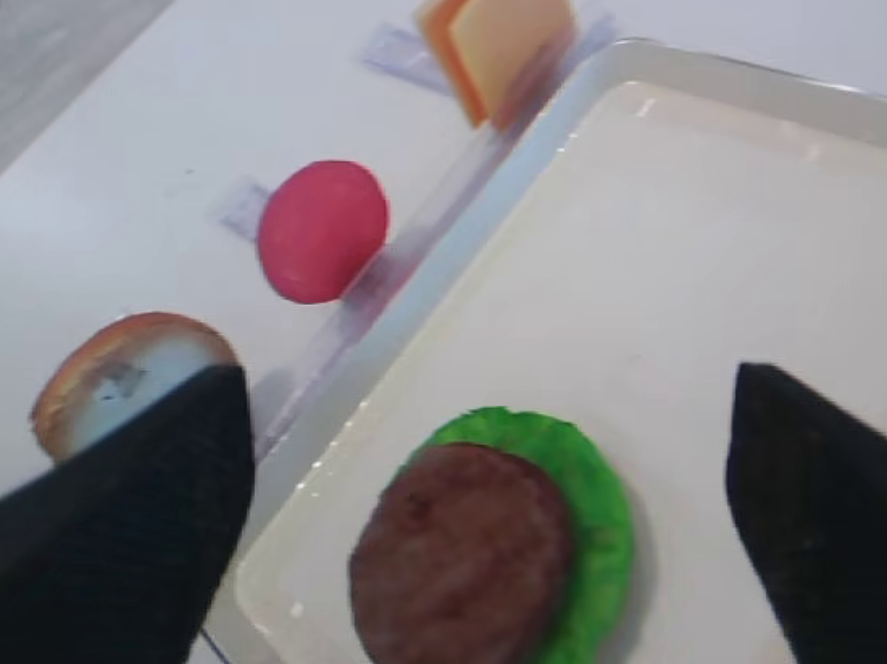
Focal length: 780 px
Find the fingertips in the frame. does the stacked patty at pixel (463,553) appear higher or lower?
lower
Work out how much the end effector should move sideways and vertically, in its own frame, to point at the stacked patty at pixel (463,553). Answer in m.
0.010 metres left / 0.158 metres down
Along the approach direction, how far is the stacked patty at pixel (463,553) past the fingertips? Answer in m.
0.143 metres
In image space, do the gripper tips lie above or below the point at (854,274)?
below
